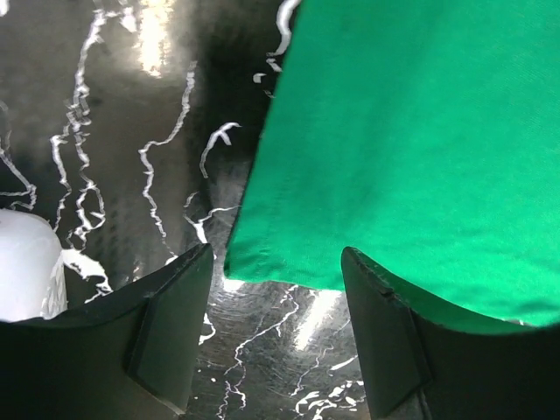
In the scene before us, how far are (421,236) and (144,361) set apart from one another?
0.449 ft

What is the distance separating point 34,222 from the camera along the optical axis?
14.0 cm

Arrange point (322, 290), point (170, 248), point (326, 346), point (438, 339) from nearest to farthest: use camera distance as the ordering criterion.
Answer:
point (438, 339) < point (170, 248) < point (322, 290) < point (326, 346)

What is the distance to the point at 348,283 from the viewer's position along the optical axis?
0.492ft

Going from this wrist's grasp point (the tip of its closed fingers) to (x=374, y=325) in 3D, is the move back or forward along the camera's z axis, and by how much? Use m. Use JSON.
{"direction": "back", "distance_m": 0.041}

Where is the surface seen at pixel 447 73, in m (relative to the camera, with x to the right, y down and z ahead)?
(0.059, -0.050, 0.121)

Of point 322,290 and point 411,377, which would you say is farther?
point 322,290

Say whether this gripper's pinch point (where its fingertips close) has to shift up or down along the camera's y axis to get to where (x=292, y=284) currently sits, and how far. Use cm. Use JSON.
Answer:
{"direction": "down", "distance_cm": 2.0}

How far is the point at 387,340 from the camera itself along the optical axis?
96mm

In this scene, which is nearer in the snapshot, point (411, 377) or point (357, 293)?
point (411, 377)

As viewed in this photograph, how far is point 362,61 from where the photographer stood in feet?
0.390

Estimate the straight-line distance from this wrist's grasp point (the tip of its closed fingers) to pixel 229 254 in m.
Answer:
0.032

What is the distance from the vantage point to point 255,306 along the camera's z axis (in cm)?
19.7

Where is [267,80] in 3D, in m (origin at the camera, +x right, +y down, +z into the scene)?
(-0.005, -0.048, 0.123)

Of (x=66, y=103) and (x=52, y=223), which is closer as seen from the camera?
(x=66, y=103)

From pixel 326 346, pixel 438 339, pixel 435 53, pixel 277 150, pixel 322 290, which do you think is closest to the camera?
pixel 438 339

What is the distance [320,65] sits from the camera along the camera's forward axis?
0.393 feet

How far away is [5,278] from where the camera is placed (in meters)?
0.123

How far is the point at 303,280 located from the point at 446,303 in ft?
0.329

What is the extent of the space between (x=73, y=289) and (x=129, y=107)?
0.112 metres

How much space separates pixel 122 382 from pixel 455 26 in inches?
5.48

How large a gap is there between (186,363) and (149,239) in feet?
0.222

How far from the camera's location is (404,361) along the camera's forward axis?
0.082 m

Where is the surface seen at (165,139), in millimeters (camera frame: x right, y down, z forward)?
(-46, -29, 135)

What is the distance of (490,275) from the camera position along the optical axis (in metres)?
0.187

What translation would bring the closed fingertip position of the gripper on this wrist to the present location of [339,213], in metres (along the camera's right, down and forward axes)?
(0.029, -0.019, 0.010)

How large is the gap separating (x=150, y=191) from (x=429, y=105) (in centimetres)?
11.9
